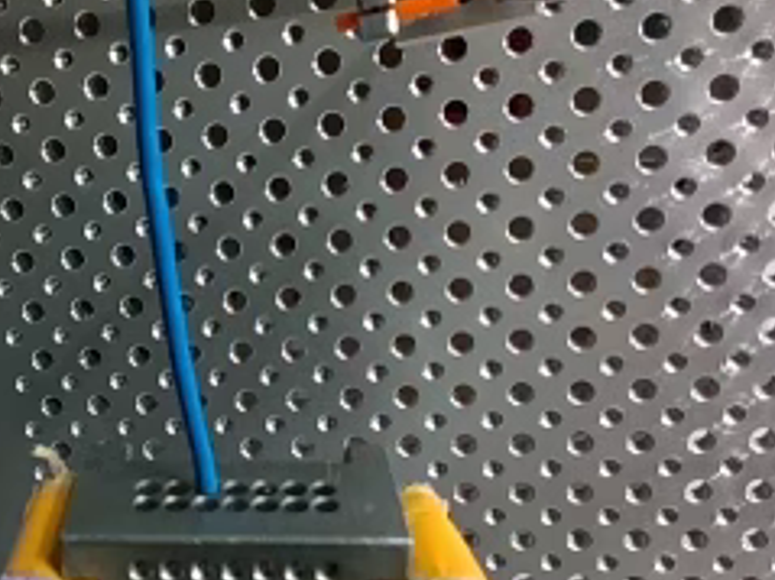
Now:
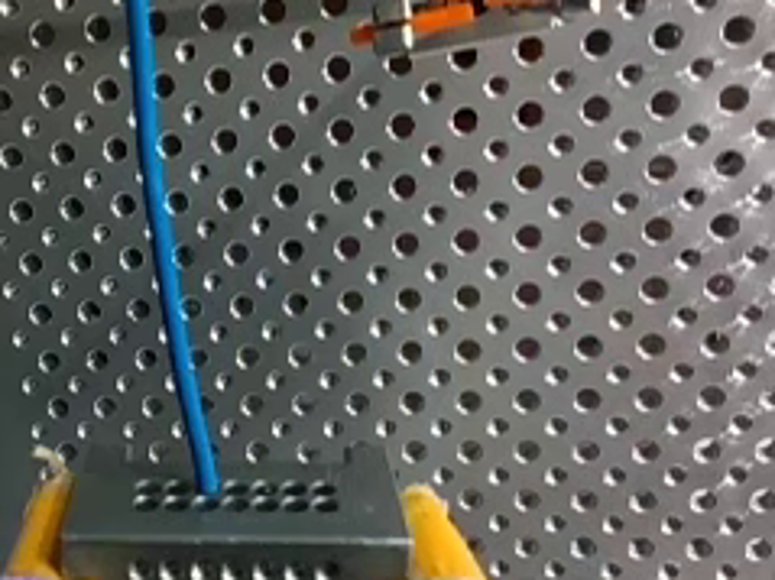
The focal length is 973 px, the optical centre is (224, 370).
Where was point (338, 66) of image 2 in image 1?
[328, 59]
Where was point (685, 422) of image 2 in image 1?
[679, 413]
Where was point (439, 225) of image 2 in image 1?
[430, 217]
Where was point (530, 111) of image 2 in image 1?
[520, 102]
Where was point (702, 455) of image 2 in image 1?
[696, 446]
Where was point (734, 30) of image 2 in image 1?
[723, 20]
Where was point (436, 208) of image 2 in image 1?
[427, 201]
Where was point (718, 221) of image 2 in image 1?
[710, 211]
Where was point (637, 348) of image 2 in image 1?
[630, 338]
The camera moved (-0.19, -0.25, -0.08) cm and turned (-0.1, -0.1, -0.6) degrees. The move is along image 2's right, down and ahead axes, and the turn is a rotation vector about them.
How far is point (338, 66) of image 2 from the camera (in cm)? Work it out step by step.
In image 1: (328, 59)
Lens distortion: small
With the camera's turn undone = (328, 59) rotated by (0.1, 0.1, 0.6) degrees = (333, 58)
Parallax in y = 58 - 66 = -8 px, too small to triangulate
Depth by eye ≈ 32.5 cm
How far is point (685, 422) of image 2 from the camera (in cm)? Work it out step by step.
In image 1: (679, 413)
Lens distortion: small
With the camera's turn undone = (679, 413) rotated by (0.1, 0.1, 0.6) degrees = (681, 416)
Parallax in y = 416 - 422 = -6 px, too small to triangulate
Depth by eye ≈ 34.5 cm
